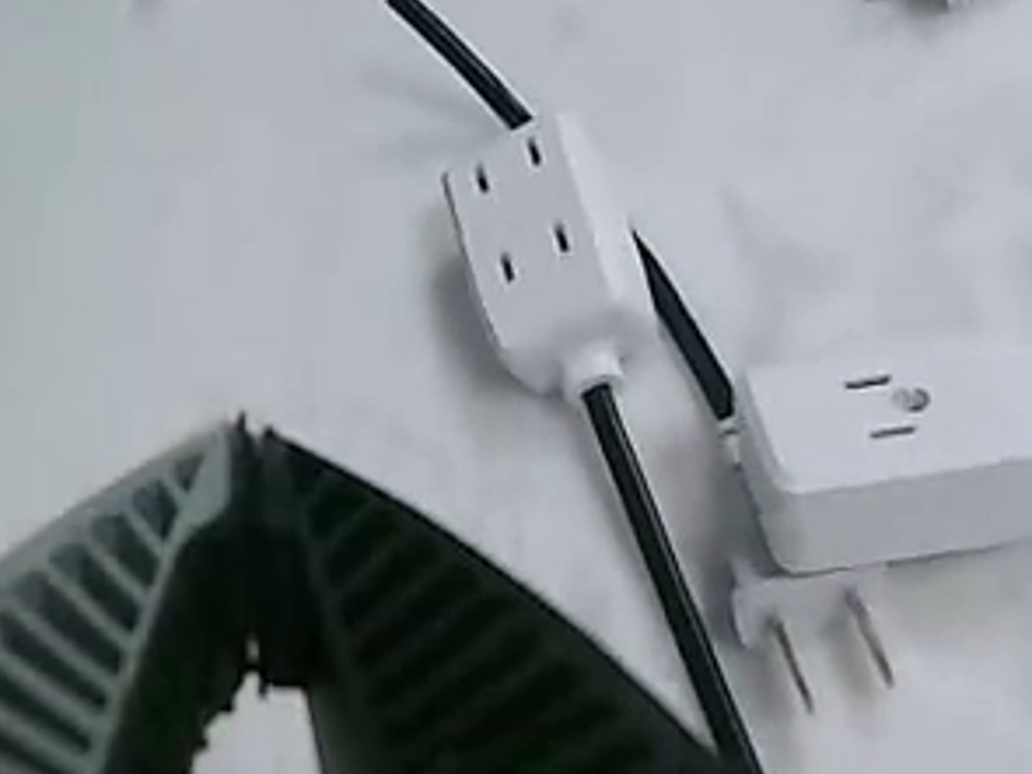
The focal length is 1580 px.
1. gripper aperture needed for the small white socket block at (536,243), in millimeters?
31
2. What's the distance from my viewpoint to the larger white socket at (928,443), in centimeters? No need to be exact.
24
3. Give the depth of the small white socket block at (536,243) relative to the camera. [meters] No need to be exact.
0.30
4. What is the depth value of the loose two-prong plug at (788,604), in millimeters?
252
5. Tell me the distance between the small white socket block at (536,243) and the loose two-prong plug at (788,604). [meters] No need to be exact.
0.08
